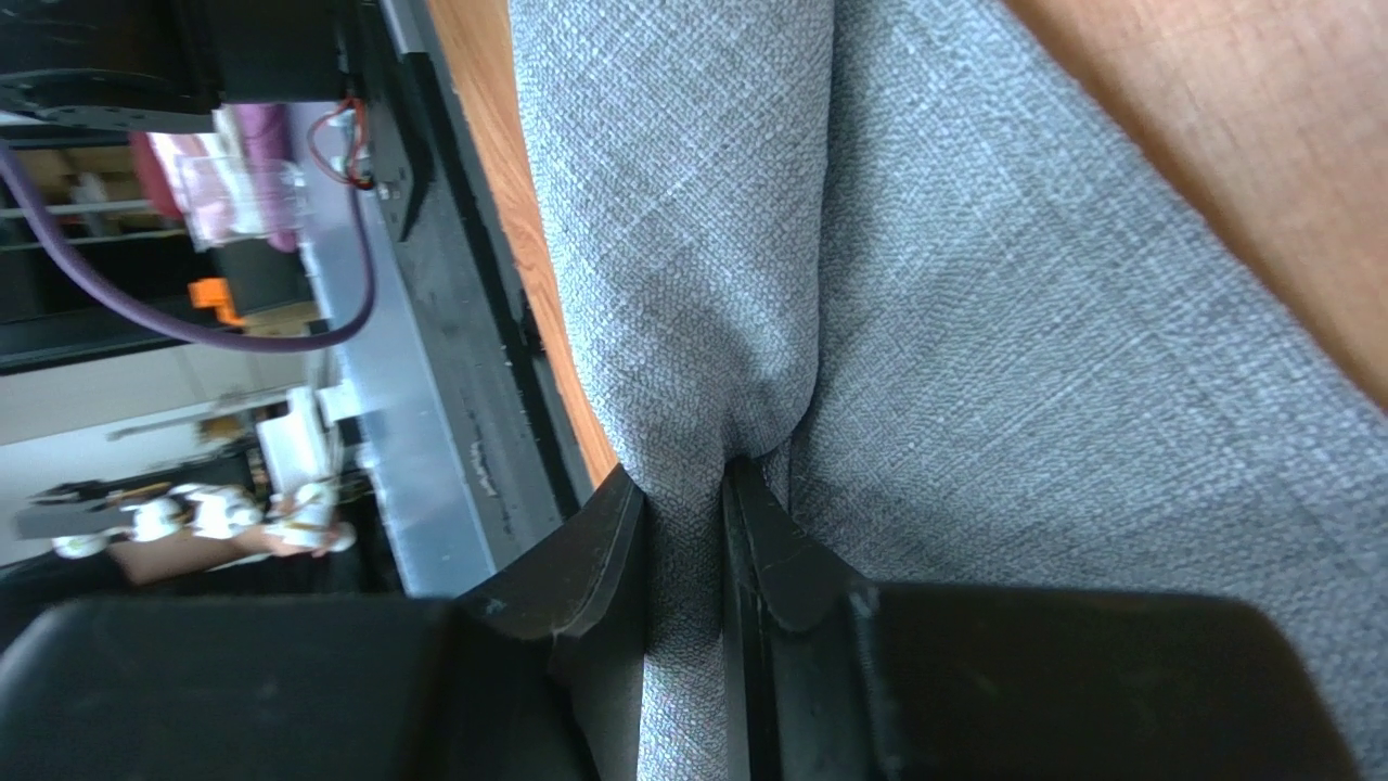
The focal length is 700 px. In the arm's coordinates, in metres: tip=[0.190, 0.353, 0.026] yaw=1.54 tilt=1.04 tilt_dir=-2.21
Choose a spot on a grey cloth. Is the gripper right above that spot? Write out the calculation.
Grey cloth: at (903, 294)
Spot straight below the gripper: (737, 449)
Gap right in the picture: about 0.042 m
Gap up in the picture: about 0.044 m
Picture right, in the arm's axes = (cos(yaw), sin(yaw)) = (cos(1.54), sin(1.54)) = (0.031, 1.000)
Picture up, in the arm's axes = (-sin(yaw), cos(yaw)) = (-1.000, 0.031)
Move = gap right * picture right + gap up * picture up = 0.042 * (0.031, 1.000) + 0.044 * (-1.000, 0.031) = (-0.043, 0.043) m
Goal = tip + move = (0.190, 0.353) + (-0.043, 0.043) = (0.147, 0.396) m
Distance to move = sqrt((-0.043)^2 + 0.043^2) = 0.061 m
Lined up (within 0.02 m)? 0.061 >= 0.02, so no
